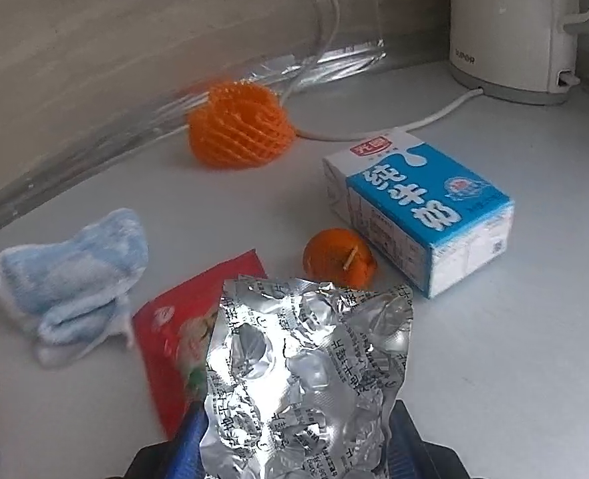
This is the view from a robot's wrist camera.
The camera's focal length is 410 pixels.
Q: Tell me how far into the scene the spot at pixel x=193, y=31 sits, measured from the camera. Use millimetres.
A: Around 378 mm
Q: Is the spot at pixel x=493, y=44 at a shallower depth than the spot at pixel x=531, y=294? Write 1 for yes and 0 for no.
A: 0
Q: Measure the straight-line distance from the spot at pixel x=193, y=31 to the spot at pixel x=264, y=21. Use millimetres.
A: Around 74 mm
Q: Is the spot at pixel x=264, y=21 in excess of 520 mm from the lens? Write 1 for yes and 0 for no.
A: 0
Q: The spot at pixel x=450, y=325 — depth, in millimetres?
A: Around 205 mm
